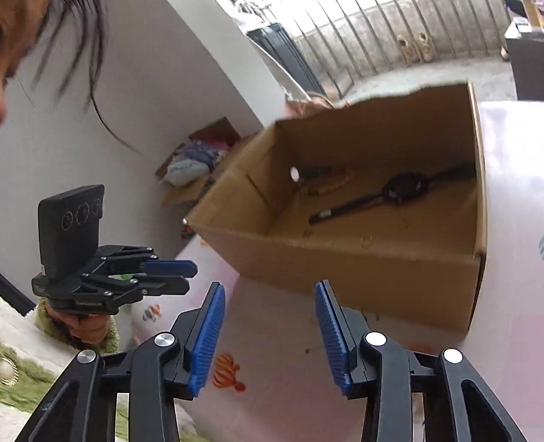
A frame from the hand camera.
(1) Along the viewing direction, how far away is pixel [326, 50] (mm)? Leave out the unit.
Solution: 1978
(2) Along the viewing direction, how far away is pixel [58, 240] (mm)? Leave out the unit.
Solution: 198
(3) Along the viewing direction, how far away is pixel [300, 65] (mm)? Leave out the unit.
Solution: 1529
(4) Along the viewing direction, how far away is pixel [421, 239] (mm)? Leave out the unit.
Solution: 255
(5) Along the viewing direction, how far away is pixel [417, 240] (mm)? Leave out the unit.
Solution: 258
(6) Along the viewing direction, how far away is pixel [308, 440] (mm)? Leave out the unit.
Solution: 173
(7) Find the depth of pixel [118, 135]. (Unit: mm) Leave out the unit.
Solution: 1205
